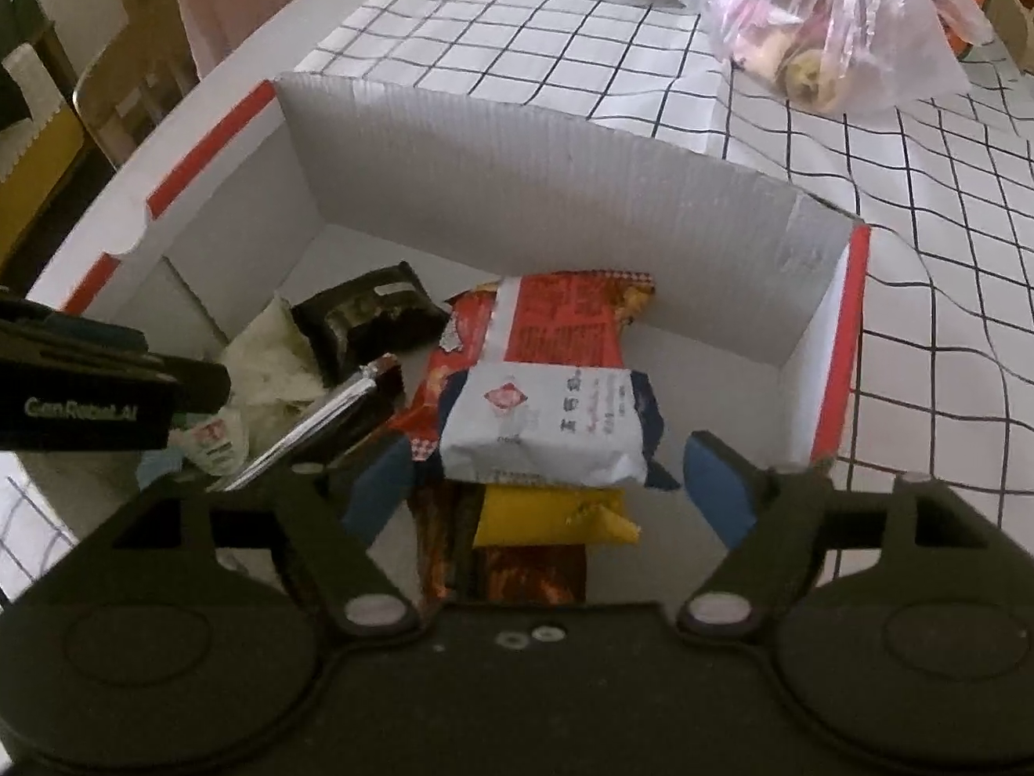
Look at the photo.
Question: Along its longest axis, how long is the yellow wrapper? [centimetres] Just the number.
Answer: 4.4

